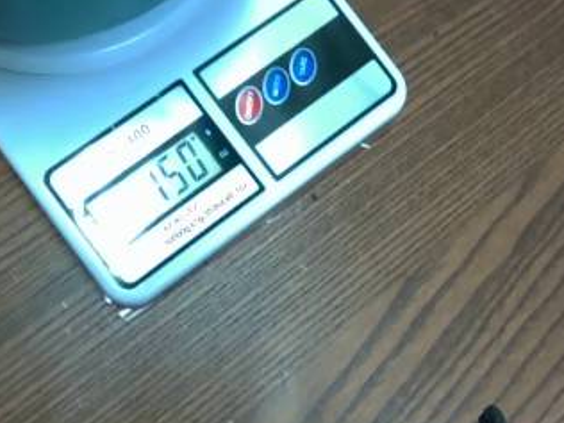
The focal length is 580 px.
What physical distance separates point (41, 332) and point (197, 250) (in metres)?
0.07

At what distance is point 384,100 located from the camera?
0.826 ft

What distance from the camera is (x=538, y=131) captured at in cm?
27.8

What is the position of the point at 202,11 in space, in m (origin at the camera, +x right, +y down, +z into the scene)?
(-0.033, -0.082, 0.240)

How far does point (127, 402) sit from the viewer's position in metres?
0.21

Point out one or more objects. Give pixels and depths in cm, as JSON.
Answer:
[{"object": "display", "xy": [166, 177], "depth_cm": 22.3}]

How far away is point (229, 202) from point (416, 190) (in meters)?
0.08

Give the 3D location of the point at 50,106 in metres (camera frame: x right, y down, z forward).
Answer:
(-0.090, -0.041, 0.218)

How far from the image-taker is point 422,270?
250mm

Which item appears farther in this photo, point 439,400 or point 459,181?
point 459,181

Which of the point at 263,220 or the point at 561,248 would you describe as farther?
the point at 561,248

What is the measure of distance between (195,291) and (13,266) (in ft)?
0.24

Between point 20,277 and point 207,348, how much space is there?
0.08 meters

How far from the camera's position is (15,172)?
0.23 meters

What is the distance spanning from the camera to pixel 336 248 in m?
0.25

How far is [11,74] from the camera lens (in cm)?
21.9

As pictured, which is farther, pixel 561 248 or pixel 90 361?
pixel 561 248

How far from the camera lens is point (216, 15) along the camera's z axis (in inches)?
9.48
